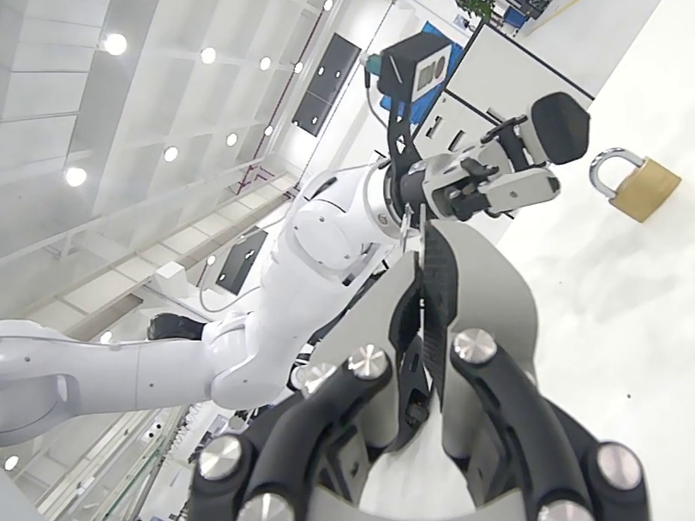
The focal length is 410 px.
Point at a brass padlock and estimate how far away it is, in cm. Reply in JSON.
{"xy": [648, 183], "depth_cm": 31.1}
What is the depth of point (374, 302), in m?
0.108
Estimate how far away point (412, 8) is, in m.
5.942
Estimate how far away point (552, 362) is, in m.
0.345
